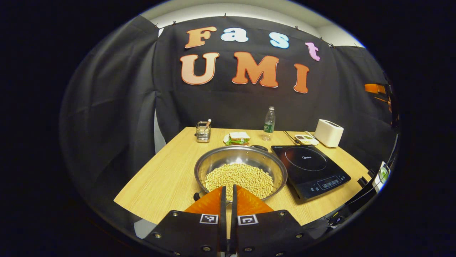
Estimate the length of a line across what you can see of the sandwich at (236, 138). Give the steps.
Physical size ≈ 11.4 cm
Edge pixels: (228, 138), (249, 138)
Size in pixels = 249 - 228 = 21 px
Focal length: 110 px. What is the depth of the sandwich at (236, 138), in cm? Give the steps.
Depth = focal length · physical size / size in pixels = 110 · 11.4 / 21 = 59.7 cm
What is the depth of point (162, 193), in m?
0.243
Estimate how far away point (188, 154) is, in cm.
46.8
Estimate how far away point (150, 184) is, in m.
0.264
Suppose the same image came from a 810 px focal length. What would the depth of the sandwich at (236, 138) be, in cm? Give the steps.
Depth = focal length · physical size / size in pixels = 810 · 11.4 / 21 = 439.7 cm
